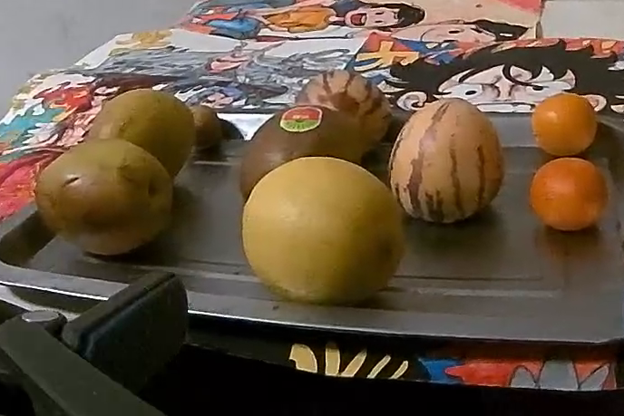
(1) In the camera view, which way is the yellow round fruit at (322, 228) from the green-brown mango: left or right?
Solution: Right
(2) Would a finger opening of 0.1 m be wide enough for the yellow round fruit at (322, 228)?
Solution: Yes
